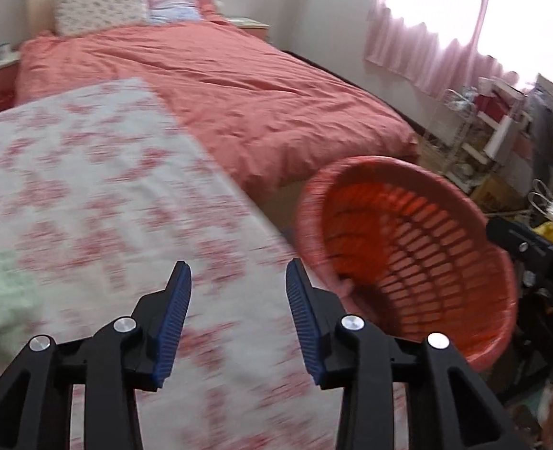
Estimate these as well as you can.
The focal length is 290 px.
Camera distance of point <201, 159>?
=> Maybe 27.4 cm.
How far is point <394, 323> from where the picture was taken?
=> It's 45.7 cm away.
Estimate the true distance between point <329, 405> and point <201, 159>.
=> About 23.7 cm, straight-line.
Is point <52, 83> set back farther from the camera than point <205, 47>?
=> nope
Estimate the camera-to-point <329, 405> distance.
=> Roughly 15.0 cm from the viewpoint.
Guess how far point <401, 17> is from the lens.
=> Looks like 183.1 cm.
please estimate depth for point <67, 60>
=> Depth: 103.1 cm.
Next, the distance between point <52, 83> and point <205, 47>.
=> Roughly 83.9 cm in a straight line.
